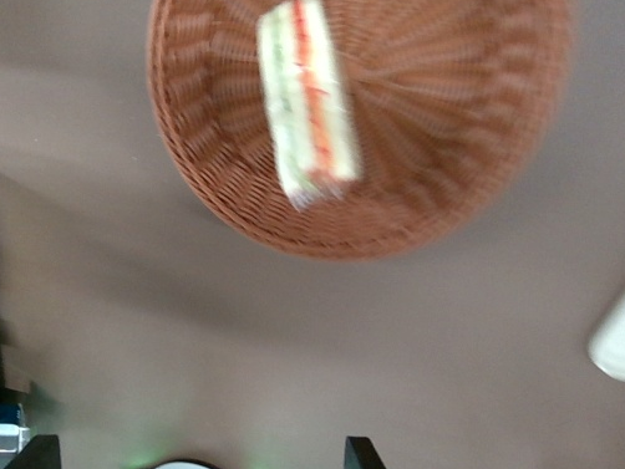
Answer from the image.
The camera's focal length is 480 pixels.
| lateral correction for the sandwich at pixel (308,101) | Right |
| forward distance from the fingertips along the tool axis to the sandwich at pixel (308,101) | 192 mm |
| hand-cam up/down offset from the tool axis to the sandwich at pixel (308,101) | 151 mm up |
